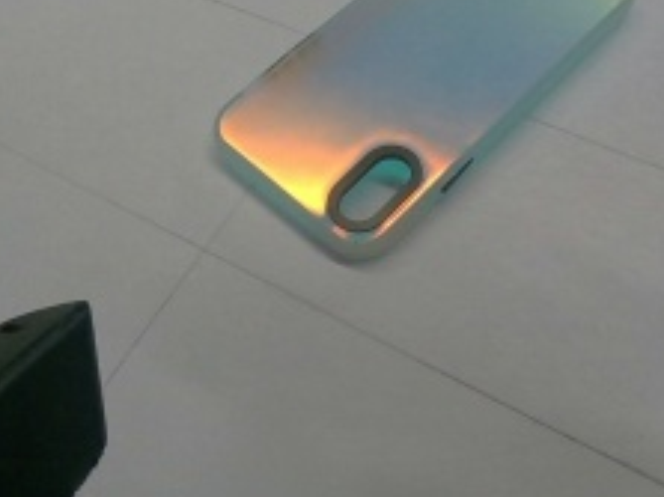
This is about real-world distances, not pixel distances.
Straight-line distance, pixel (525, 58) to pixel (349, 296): 107 millimeters.
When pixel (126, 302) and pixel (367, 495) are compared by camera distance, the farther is pixel (126, 302).
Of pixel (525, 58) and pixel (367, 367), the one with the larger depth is pixel (525, 58).
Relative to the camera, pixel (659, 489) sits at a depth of 159 millimeters.
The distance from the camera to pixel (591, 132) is 212 millimeters.
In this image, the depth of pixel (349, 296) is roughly 195 millimeters.
